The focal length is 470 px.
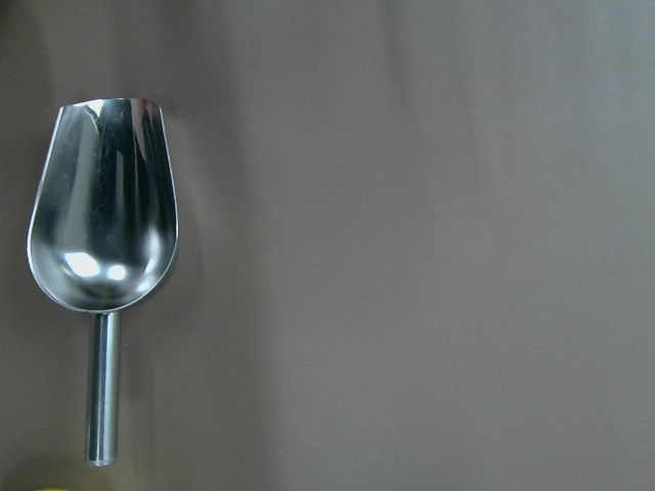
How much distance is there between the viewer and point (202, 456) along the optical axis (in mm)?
354

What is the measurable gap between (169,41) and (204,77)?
0.035 meters

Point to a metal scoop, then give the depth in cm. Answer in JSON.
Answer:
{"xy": [102, 215], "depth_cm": 31.8}

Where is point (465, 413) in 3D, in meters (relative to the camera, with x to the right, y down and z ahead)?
(0.100, 0.124, 0.346)

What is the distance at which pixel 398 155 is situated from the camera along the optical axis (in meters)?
0.335

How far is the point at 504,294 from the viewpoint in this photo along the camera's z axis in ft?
1.112

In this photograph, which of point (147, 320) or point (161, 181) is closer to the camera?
point (161, 181)

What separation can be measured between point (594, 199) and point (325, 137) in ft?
0.637

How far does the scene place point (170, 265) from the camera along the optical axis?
0.981ft

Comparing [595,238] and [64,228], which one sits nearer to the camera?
[64,228]

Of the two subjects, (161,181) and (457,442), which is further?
(457,442)

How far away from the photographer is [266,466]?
35.3cm

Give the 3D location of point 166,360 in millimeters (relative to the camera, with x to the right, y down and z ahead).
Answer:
(-120, 86, 350)

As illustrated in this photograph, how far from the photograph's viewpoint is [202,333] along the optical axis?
34.7 cm

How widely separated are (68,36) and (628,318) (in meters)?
0.449

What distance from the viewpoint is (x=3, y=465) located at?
358 millimetres

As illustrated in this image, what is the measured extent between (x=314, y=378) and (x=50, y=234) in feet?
0.673

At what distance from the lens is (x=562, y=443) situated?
1.131ft
